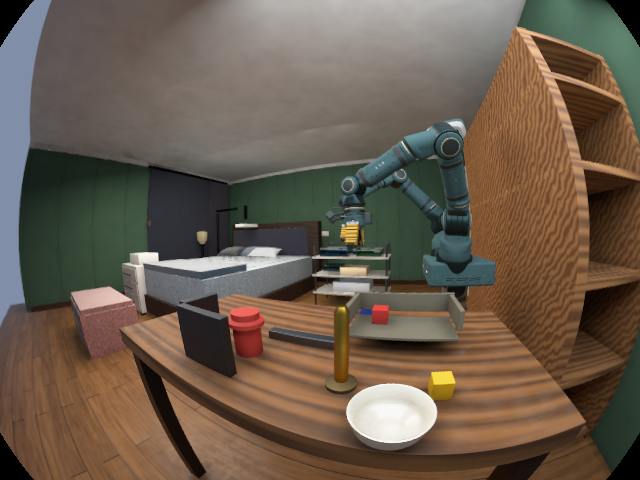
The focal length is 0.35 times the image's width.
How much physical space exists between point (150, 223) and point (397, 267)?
5.23m

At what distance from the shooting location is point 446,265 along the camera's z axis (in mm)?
799

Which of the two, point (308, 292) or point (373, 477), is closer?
point (373, 477)

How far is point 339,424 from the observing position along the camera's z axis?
25.0 centimetres

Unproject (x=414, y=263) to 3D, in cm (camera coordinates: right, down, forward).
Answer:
(195.6, 48.6, 436.7)

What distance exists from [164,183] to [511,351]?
17.935 feet

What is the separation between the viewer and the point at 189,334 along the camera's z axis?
1.305 ft

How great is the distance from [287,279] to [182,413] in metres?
2.58

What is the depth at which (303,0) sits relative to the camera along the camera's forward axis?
920 mm

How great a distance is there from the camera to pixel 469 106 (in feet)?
6.90

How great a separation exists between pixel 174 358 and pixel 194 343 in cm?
8.7

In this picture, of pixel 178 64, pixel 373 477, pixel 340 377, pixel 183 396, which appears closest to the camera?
pixel 340 377

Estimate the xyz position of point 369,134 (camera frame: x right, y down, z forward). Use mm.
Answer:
(811, -1728, 3354)

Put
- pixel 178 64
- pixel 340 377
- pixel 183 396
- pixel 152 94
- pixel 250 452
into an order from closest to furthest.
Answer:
pixel 340 377 < pixel 250 452 < pixel 183 396 < pixel 178 64 < pixel 152 94

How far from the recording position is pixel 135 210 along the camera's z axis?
340.9cm

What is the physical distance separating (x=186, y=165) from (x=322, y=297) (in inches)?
158.82

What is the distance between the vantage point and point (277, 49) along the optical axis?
1.45 metres

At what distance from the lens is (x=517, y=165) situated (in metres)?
0.76

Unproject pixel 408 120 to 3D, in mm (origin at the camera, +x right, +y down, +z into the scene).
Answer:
(1280, -1728, 2769)

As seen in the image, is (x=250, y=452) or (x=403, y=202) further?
(x=403, y=202)

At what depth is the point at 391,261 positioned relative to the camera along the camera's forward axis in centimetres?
454.7

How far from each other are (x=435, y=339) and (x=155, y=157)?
4.99 meters

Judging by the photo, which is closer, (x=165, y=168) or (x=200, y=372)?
(x=200, y=372)
